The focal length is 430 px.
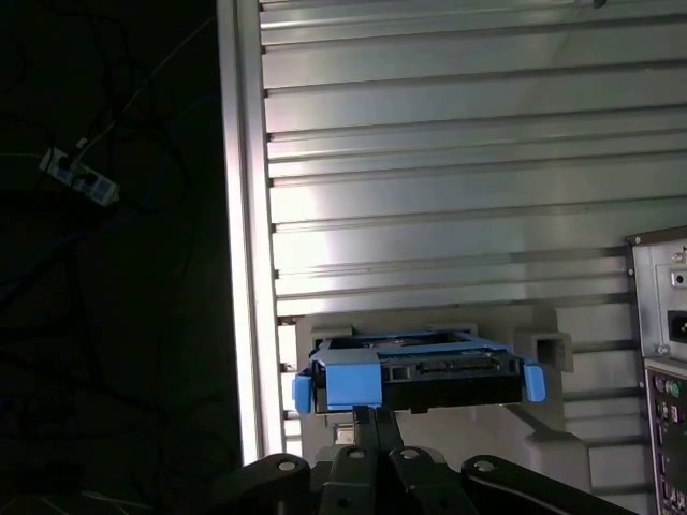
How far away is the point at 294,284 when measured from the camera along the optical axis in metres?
0.364

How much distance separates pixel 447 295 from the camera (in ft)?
1.185

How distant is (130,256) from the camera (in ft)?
3.950

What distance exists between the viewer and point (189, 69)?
123.0cm

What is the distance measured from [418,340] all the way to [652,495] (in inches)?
9.59

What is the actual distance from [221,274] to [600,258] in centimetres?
101.5

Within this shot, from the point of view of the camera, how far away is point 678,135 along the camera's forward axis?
0.364 m

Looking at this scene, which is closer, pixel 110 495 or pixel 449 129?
pixel 449 129

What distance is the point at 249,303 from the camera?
364 mm

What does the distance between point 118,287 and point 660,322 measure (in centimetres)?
124.3

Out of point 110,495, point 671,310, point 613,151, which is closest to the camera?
point 671,310

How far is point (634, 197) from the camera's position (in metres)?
0.362

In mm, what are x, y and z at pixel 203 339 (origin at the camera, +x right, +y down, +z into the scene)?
(-394, 216, 1194)

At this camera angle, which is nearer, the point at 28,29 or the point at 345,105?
the point at 345,105

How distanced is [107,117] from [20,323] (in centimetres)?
64.0

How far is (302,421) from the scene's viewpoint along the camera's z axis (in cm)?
35.1

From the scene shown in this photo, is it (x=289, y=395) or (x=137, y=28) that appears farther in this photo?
(x=137, y=28)

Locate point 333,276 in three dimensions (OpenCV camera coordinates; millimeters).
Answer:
(-9, 11, 364)

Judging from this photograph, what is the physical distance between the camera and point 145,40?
4.035 ft

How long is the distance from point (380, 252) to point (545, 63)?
0.221 meters

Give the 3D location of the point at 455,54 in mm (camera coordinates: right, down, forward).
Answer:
(99, -183, 370)

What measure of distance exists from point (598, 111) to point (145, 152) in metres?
1.177

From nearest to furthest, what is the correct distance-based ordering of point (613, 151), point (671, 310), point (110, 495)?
point (671, 310) → point (613, 151) → point (110, 495)
